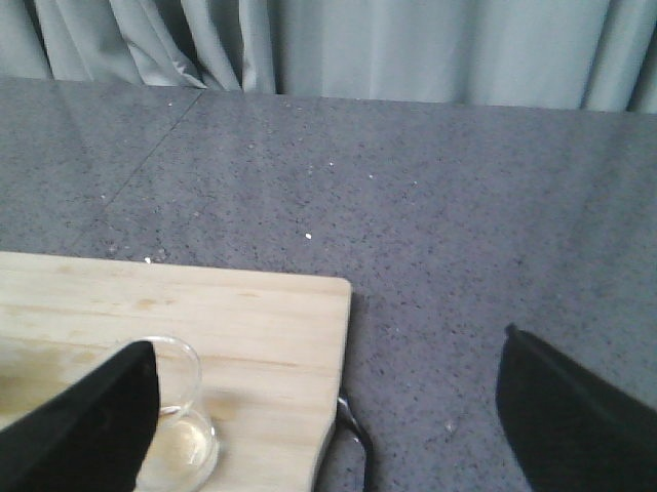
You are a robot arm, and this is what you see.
Question: What's nearer the camera in this picture, the spot at column 180, row 358 or the spot at column 568, row 273? Answer in JSON.
Answer: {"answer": "spot at column 180, row 358"}

Question: how far away is the spot at column 369, row 169 from the camera in this shot
(in cm) Answer in JSON.
Answer: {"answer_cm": 46.7}

Question: Which is nearer to the camera, would you say: the spot at column 386, row 304 or the spot at column 540, row 465? Answer in JSON.
Answer: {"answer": "spot at column 540, row 465"}

Question: Based on this photo, what's the distance between the spot at column 180, row 358 and the spot at column 459, row 55? (in cm) Answer in JSON.
Answer: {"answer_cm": 43.9}

Question: For this image, determine the depth of the spot at column 151, row 167. (in cm) Answer in JSON.
Answer: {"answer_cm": 47.2}

Question: How far do you reckon the spot at column 568, row 273 is from the spot at column 540, row 465? (in cm) Answer in JSON.
Answer: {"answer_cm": 28.8}

